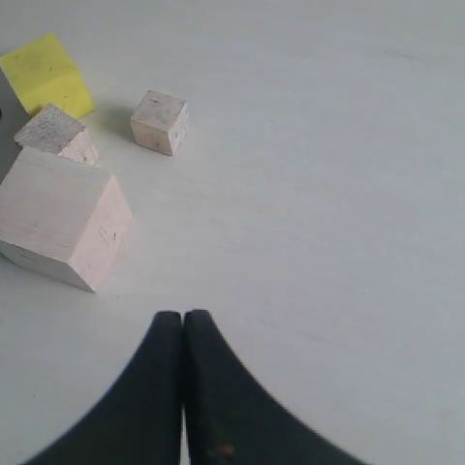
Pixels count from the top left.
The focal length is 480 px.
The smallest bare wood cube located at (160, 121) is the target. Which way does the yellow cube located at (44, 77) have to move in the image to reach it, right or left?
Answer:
Right.
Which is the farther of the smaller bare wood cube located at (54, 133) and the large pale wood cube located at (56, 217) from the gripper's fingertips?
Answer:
The smaller bare wood cube.
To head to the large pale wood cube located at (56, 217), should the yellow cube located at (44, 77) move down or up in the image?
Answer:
Down.
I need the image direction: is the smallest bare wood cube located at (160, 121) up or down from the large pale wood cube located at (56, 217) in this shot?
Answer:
Up.
